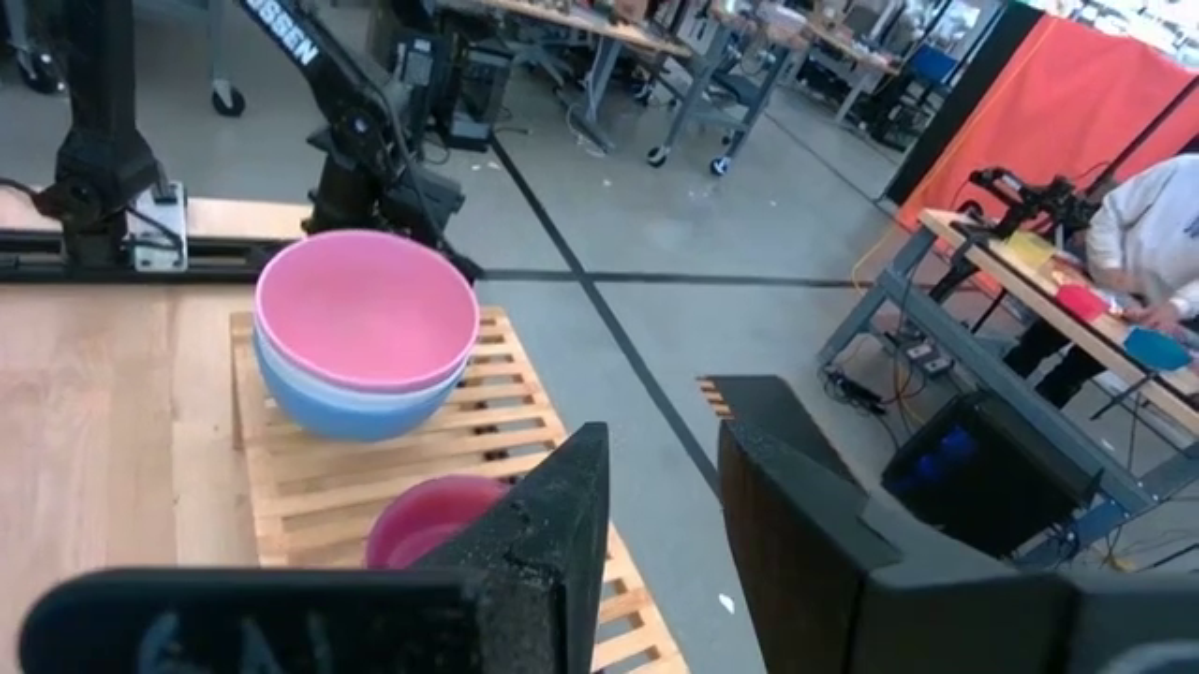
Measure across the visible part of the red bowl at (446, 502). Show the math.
True size ≈ 8.5 cm
Edge pixels: (365, 555), (485, 477)
Size in pixels = sqrt((485 - 365)^2 + (555 - 477)^2) = 143 px
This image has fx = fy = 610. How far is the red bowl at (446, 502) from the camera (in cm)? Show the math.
Depth = focal length * true size / size in pixels = 610 * 8.5 / 143 = 36.3 cm
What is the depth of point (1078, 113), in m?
3.692
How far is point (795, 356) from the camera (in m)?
2.792
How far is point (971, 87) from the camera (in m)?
4.443
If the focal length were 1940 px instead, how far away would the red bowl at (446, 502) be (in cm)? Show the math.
Depth = focal length * true size / size in pixels = 1940 * 8.5 / 143 = 115.3 cm
